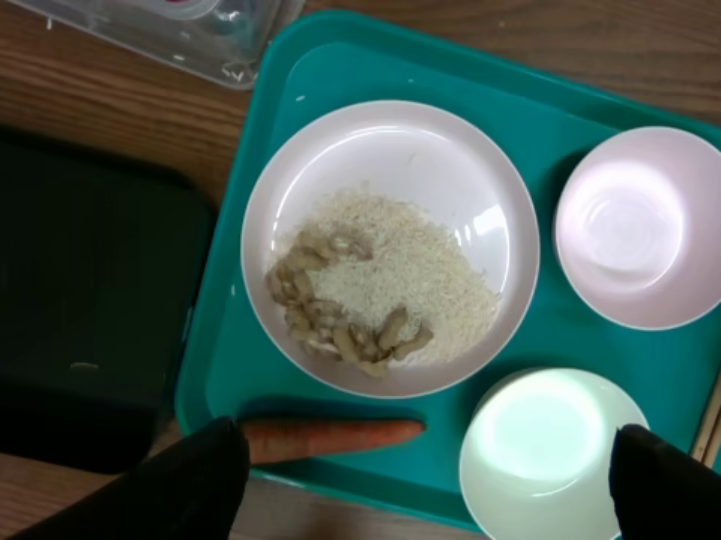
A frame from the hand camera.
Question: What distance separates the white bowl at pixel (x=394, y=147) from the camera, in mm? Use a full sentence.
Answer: The camera is separated from the white bowl at pixel (x=394, y=147) by 314 mm.

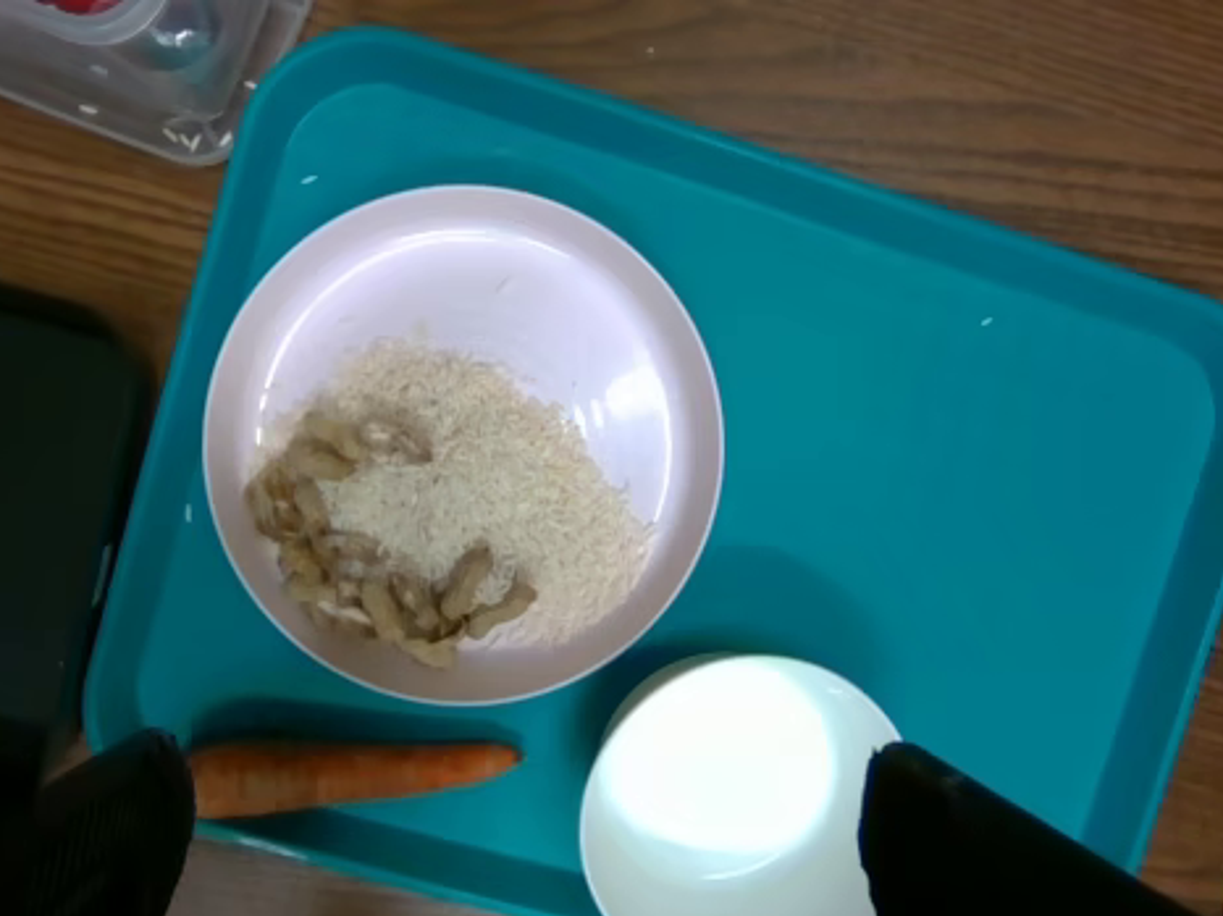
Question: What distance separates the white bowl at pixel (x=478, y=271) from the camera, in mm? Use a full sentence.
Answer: The camera is separated from the white bowl at pixel (x=478, y=271) by 315 mm.

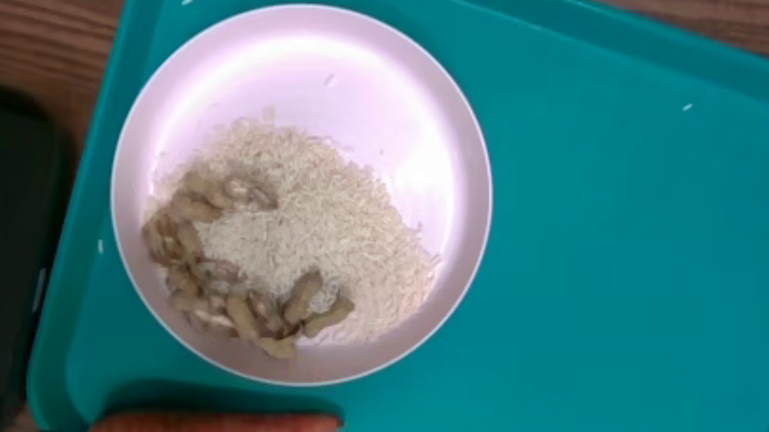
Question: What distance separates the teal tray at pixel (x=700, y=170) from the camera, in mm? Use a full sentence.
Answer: The camera is separated from the teal tray at pixel (x=700, y=170) by 327 mm.

